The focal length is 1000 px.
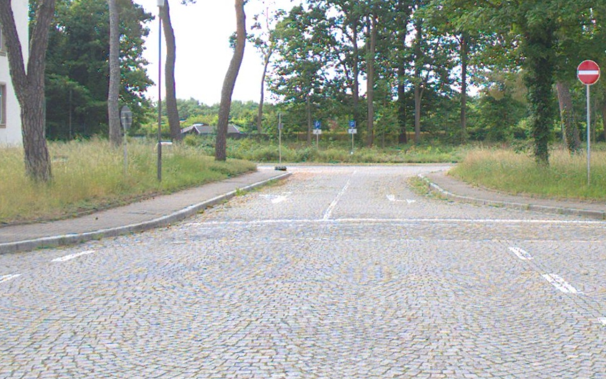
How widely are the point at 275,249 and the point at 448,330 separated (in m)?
6.13

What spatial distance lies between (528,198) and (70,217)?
11690 millimetres

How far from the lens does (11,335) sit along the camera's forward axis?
8.12 m

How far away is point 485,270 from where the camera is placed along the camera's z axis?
11.5 metres

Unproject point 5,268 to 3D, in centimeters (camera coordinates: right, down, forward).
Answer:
(-354, 89, 1255)

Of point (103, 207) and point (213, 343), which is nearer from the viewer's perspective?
point (213, 343)

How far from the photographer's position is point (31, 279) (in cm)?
1133

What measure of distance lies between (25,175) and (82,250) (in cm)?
884

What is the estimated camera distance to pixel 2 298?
10072mm

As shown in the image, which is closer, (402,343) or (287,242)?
(402,343)

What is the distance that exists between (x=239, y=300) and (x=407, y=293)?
1.67m

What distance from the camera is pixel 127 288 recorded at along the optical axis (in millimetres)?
10549

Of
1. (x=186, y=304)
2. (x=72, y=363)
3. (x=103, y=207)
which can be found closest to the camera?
(x=72, y=363)

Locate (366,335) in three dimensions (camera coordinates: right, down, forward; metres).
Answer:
(0.49, 1.07, 7.73)

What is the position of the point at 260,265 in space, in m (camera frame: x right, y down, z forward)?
(-0.50, 0.87, 12.23)

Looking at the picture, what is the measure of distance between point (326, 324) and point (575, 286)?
3.33 m

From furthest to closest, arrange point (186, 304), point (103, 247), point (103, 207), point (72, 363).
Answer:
point (103, 207) > point (103, 247) > point (186, 304) > point (72, 363)

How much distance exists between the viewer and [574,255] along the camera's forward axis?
12996 mm

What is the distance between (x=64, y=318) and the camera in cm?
881

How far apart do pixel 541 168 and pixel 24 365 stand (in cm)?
2205

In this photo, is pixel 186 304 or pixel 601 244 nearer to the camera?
pixel 186 304

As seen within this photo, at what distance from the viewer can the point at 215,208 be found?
24.2 meters

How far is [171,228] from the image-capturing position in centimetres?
1896
